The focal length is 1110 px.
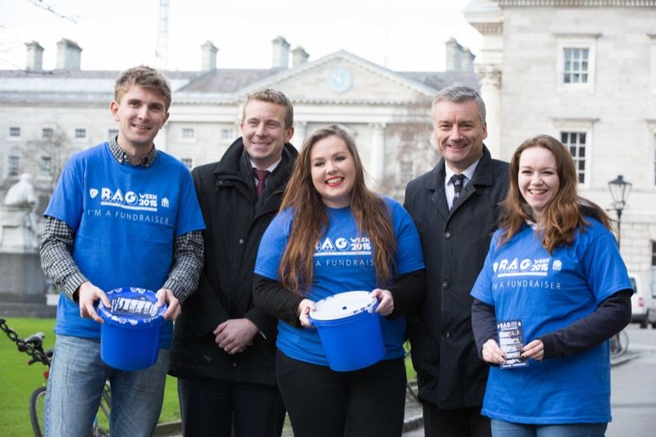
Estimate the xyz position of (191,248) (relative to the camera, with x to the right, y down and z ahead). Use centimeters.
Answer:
(-62, 14, 505)

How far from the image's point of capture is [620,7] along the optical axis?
4181cm

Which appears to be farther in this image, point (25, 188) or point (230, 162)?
point (25, 188)

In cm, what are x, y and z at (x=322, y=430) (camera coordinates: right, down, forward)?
(-2, 89, 465)

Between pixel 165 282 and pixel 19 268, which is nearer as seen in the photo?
pixel 165 282

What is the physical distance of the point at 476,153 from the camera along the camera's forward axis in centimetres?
517

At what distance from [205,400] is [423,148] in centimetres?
5774

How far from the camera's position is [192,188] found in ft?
16.8

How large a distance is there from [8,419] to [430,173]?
4.97 metres

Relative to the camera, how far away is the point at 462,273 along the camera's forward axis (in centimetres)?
496

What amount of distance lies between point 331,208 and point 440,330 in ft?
2.46

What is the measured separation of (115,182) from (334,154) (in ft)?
3.18

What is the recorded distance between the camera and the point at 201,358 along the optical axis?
208 inches

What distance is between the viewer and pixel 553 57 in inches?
1647

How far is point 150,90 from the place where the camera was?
193 inches

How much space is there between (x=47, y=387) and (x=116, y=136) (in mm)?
1163

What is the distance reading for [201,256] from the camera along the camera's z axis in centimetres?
513

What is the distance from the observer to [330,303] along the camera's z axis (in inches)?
181

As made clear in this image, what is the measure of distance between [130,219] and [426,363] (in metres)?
1.49

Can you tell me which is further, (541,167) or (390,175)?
(390,175)

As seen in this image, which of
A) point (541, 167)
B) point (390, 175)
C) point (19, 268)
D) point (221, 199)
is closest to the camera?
point (541, 167)

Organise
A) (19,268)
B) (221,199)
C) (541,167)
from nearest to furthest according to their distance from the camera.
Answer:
(541,167)
(221,199)
(19,268)

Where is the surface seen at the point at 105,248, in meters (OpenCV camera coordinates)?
(-0.96, 0.13, 4.76)
